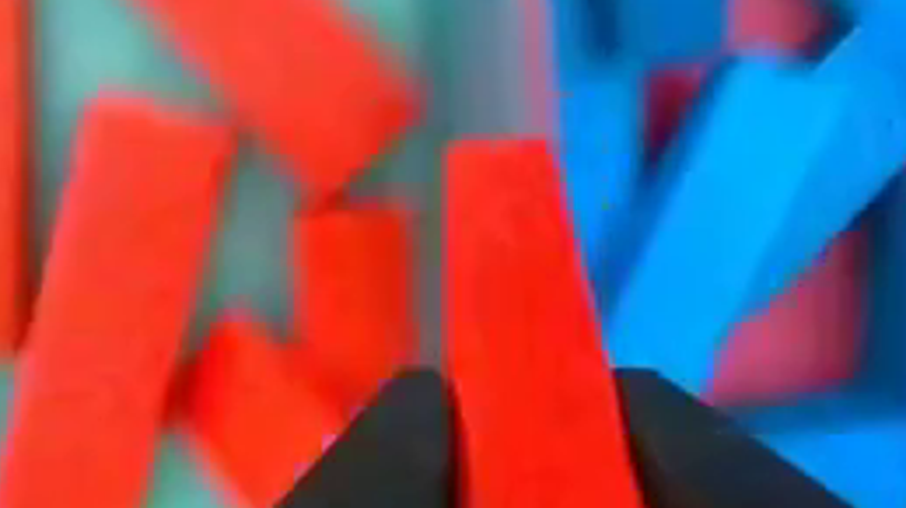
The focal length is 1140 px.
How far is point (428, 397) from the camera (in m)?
0.099
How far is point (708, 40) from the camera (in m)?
0.224
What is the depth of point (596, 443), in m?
0.085
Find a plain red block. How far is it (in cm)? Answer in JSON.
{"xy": [148, 159], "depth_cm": 22.2}
